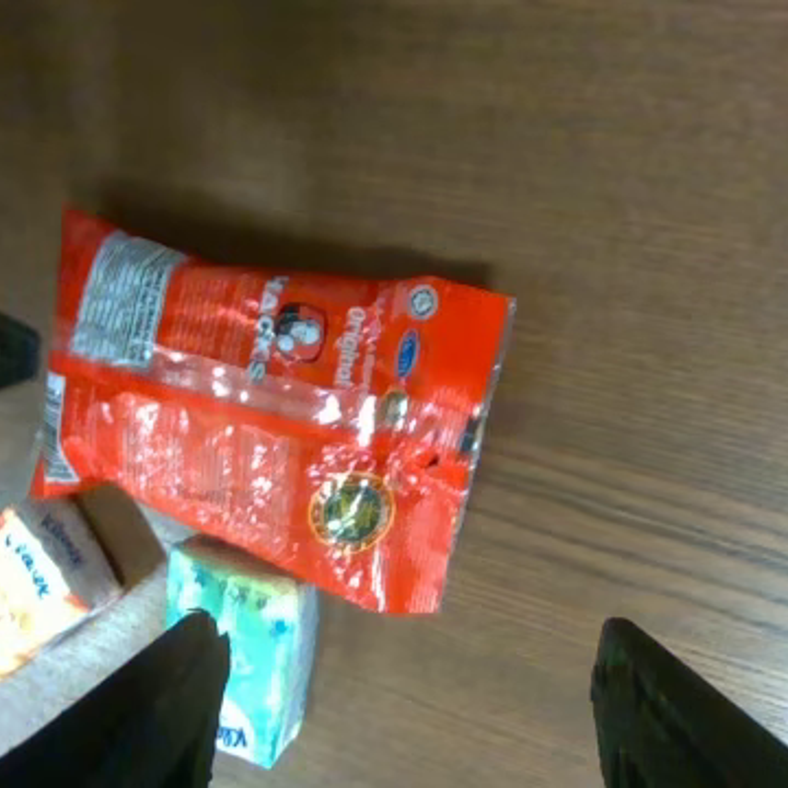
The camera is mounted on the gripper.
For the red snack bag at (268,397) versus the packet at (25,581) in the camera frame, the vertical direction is up.
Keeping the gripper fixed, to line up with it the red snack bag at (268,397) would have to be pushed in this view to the right.
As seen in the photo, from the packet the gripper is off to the right.
